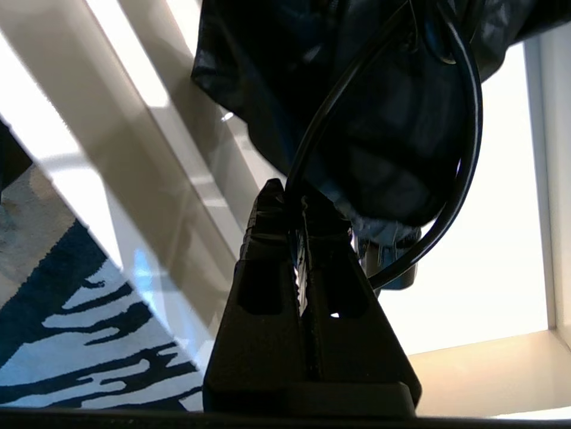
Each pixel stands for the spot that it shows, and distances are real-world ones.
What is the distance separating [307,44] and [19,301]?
0.825m

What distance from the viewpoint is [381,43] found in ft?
0.436

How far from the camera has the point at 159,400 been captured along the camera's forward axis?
34.89 inches

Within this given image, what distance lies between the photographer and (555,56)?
215 millimetres

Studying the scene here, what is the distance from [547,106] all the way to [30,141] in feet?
0.881

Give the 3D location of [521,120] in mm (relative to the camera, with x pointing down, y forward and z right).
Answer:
(-57, 243, 142)

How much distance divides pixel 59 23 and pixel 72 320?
2.569ft

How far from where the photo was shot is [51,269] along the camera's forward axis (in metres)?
0.688

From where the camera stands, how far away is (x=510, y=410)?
11.71 inches

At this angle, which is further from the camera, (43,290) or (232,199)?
(43,290)

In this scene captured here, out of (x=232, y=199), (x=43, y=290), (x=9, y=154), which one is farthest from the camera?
(x=43, y=290)

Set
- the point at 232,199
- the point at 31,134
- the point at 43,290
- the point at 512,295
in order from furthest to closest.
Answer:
the point at 43,290 → the point at 512,295 → the point at 232,199 → the point at 31,134

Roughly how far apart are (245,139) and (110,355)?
2.503 ft

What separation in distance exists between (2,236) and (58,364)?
1.168ft

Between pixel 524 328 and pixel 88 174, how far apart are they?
357 mm

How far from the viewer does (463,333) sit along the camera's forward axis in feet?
1.121

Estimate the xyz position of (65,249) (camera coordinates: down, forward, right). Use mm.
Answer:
(65, 665, -401)

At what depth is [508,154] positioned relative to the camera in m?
0.255

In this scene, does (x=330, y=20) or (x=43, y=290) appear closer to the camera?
(x=330, y=20)

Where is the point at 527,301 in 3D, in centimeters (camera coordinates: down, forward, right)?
(7.0, 32.2, 19.3)

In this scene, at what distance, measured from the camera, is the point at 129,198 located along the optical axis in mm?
140

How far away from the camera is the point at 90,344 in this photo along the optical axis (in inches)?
31.24

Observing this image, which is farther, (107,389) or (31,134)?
(107,389)
